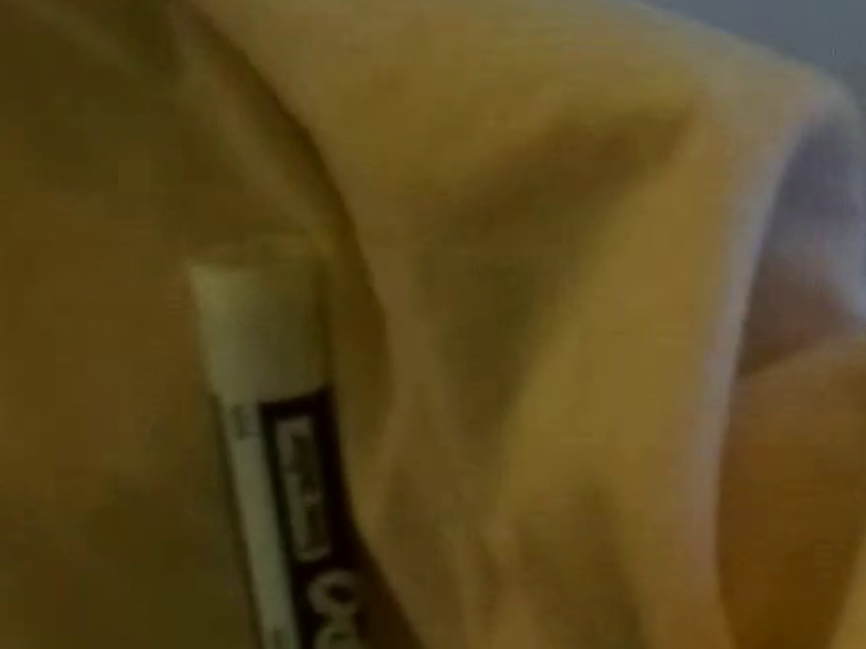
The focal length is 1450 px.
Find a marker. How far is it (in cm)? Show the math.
Pixel: (254, 285)
Opposite edges: (234, 496), (343, 477)
Size in pixels = √((343 − 234)² + (496 − 477)²) = 111 px
True size ≈ 1.5 cm
Distance from the camera = focal length × true size ÷ size in pixels = 1450 × 1.5 ÷ 111 = 19.6 cm
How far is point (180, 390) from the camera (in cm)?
20.8
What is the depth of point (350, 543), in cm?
19.7
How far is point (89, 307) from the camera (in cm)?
20.8
